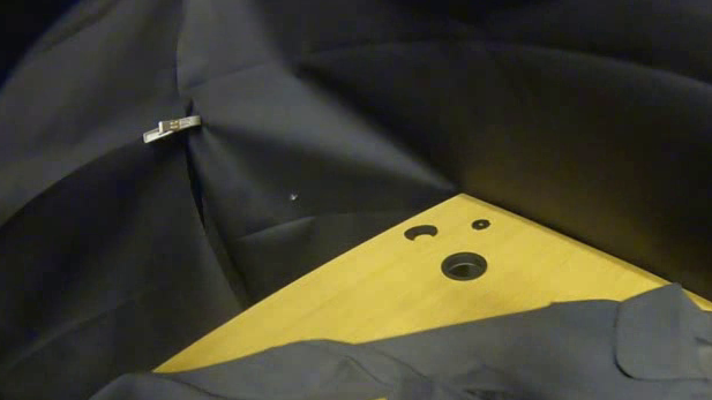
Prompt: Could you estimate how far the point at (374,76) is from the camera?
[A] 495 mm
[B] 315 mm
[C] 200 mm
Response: A

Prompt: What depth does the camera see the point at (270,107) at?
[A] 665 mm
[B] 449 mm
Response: A

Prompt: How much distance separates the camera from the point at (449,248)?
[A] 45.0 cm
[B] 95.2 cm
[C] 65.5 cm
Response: A

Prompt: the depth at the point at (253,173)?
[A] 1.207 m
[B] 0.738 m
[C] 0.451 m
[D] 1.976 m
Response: B

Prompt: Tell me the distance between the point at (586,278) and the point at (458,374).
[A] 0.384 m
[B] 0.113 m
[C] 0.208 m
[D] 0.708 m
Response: C

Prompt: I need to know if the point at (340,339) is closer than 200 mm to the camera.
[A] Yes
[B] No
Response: B

